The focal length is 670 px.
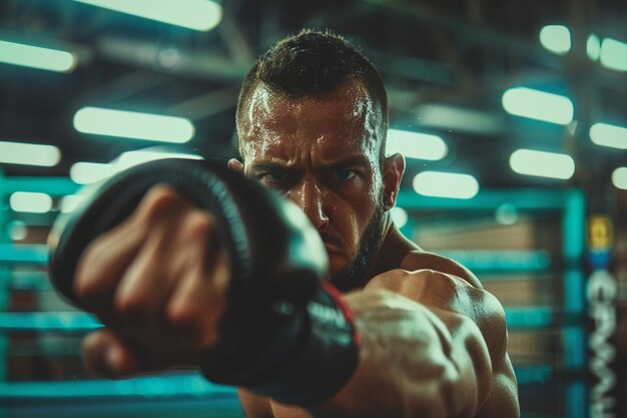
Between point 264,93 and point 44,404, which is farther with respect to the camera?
point 44,404

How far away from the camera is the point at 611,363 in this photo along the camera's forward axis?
3797 mm

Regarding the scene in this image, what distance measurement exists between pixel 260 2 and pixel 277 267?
6.50 m

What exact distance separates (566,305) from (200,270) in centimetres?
383

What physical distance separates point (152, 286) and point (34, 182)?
3.18 metres

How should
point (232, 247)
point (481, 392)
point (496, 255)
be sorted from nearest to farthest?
point (232, 247) → point (481, 392) → point (496, 255)

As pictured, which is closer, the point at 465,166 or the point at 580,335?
the point at 580,335

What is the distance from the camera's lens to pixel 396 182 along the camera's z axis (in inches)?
71.1

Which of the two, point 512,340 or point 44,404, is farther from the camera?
point 512,340

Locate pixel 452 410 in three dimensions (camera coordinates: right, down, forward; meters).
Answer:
(0.19, 0.28, 0.92)

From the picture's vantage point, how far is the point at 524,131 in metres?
9.00

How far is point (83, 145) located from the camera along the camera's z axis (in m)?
9.91

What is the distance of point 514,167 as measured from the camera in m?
9.75

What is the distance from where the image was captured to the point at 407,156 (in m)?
8.08

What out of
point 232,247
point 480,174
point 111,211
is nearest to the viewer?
point 232,247

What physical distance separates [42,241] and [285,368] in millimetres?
10778

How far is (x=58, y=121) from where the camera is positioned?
9.38 meters

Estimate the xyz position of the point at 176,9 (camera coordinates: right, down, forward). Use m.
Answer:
(-0.81, -1.18, 3.97)

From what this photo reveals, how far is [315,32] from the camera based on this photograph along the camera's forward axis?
1.84 meters

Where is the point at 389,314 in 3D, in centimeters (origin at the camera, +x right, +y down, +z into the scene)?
(10, 15, 93)

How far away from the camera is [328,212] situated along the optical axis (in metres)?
1.49

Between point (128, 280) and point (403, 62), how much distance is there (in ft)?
23.4

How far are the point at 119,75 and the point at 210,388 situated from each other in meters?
5.62
